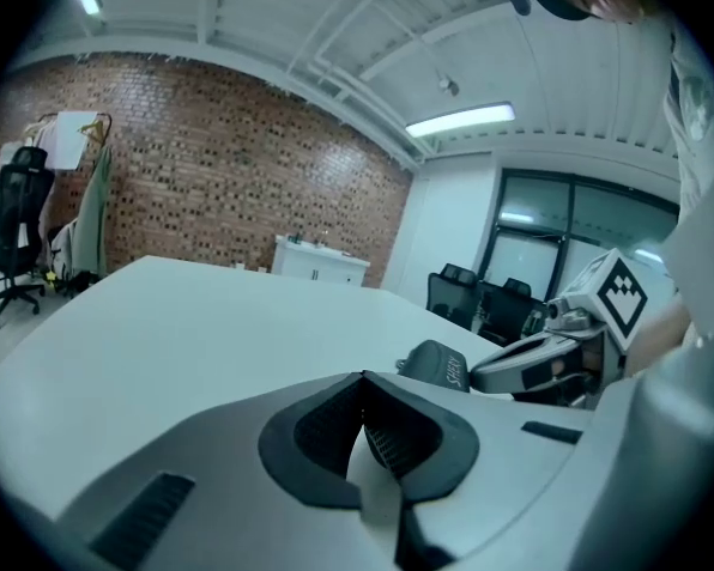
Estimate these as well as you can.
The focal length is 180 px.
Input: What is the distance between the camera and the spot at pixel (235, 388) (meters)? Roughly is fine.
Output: It's about 0.13 meters away.
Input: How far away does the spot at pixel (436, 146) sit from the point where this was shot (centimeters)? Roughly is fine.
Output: The camera is 216 centimeters from the spot at pixel (436, 146).
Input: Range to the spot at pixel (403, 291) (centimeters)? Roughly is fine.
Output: Approximately 266 centimeters.
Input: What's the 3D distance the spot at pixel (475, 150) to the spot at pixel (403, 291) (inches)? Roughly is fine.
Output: Somewhere around 89 inches.
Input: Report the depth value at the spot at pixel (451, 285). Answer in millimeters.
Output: 1481 millimeters or so.
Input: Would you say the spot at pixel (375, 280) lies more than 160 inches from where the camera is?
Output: no
